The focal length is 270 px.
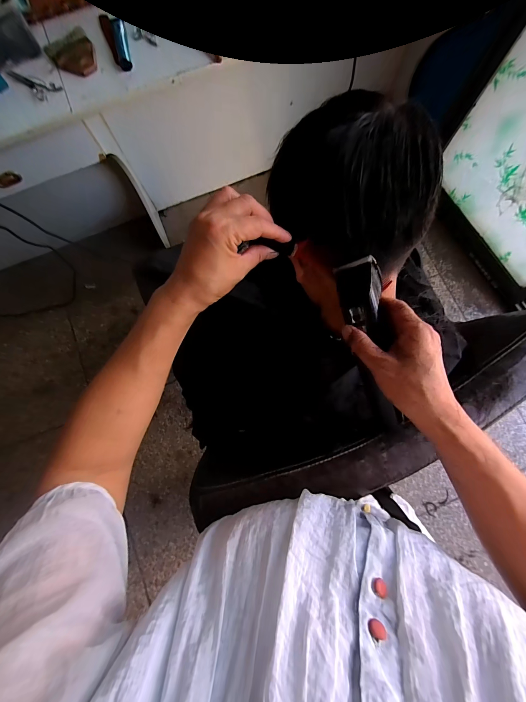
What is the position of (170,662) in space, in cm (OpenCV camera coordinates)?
(-5.2, 17.4, 15.2)

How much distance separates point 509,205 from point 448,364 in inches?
48.23

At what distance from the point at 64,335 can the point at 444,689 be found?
1618 millimetres

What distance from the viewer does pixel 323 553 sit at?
0.683 ft

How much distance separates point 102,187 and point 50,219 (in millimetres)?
276

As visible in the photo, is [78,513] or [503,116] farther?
[503,116]

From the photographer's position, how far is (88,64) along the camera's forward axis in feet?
2.309

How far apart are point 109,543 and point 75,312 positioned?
1414 mm

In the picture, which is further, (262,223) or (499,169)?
(499,169)

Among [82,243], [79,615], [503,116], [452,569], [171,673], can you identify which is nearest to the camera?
[171,673]

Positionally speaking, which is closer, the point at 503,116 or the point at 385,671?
the point at 385,671

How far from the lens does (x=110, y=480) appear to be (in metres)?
0.275

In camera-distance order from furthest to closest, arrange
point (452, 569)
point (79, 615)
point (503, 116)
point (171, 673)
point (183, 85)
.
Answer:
1. point (503, 116)
2. point (183, 85)
3. point (452, 569)
4. point (79, 615)
5. point (171, 673)

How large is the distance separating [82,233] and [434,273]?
1.687 metres

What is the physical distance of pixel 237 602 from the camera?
0.183m

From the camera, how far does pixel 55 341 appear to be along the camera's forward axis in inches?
51.98

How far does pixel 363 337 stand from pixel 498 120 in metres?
1.400

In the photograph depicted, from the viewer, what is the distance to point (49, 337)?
1317mm

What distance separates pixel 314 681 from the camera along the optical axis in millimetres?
141

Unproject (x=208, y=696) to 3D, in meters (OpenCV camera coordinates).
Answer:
(-0.028, 0.177, 0.140)

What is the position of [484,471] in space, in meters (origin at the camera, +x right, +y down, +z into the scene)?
(0.177, 0.096, 0.218)

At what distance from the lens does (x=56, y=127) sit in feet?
2.312

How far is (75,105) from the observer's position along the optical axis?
68.5 cm
